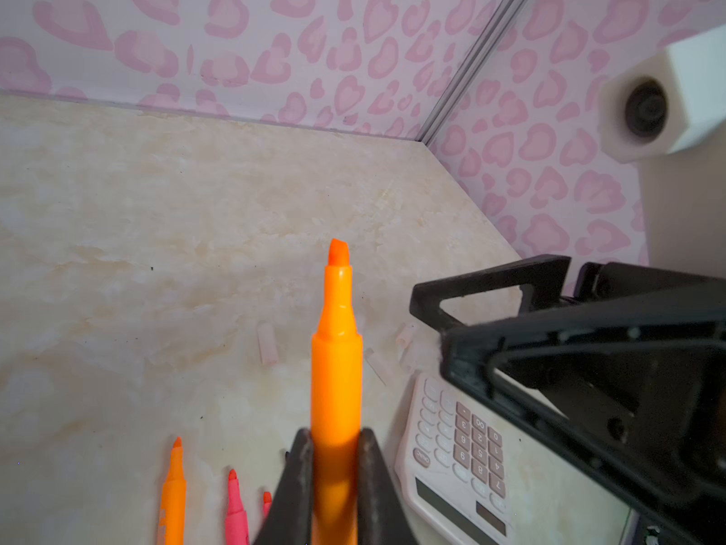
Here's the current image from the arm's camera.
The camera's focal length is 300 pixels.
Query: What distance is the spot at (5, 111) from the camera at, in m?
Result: 0.293
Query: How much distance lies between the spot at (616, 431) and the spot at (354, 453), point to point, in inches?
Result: 4.1
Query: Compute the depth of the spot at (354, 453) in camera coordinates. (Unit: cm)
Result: 8.6
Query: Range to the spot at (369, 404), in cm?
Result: 31.7
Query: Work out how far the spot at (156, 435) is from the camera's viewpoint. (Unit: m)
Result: 0.214
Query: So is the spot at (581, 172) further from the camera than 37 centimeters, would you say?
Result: yes
